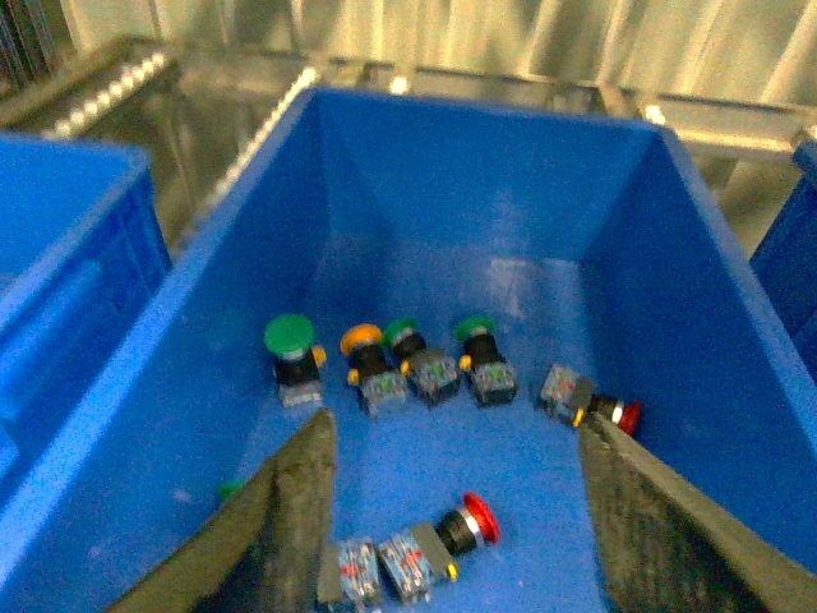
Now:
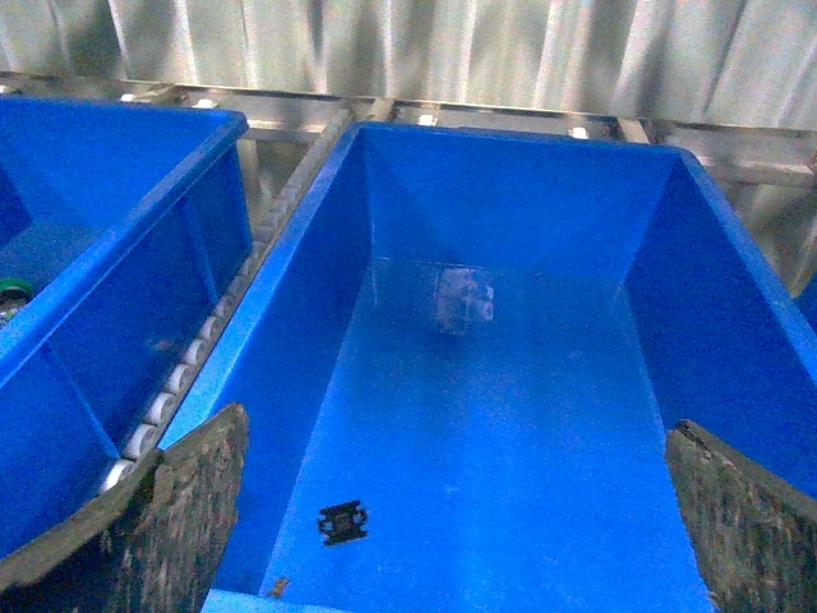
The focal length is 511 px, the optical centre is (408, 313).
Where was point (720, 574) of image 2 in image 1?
on the gripper
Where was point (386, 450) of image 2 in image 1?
hidden
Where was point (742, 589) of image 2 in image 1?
on the gripper
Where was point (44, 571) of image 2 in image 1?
on the gripper
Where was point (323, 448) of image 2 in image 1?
hidden
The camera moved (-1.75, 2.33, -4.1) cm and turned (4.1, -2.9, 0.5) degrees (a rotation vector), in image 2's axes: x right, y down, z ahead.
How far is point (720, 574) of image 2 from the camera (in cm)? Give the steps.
In image 1: it moves with the camera, so can't triangulate
Depth ≈ 8.6 cm
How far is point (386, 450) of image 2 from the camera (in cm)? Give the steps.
In image 1: hidden, so can't triangulate
Depth ≈ 44.3 cm
